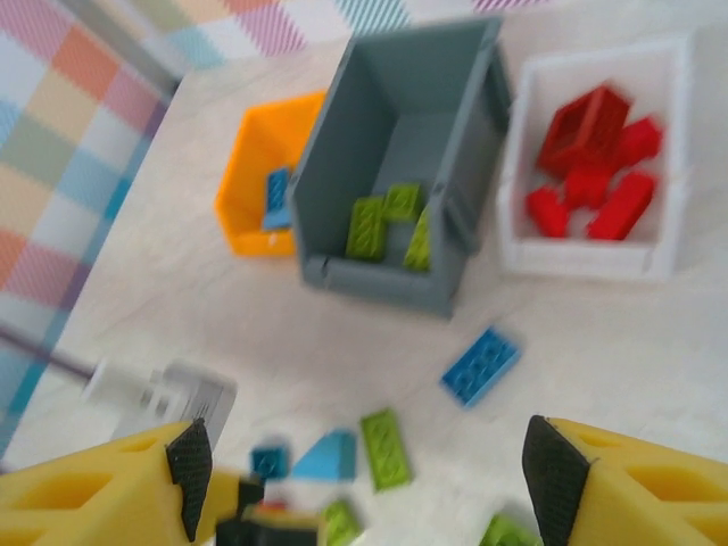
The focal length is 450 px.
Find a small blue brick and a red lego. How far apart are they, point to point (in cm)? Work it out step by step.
Small blue brick: at (491, 355), depth ≈ 36.3 cm
Red lego: at (618, 216), depth ≈ 34.7 cm
Difference across the image ≈ 14.6 cm
Depth difference = 36.3 - 34.7 = 1.6 cm
Total distance = sqrt(difference across the image^2 + depth difference^2) = sqrt(14.6^2 + 1.6^2) = 14.7 cm
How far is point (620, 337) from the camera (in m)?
0.343
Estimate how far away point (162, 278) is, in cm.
62.6
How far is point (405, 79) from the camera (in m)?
0.465
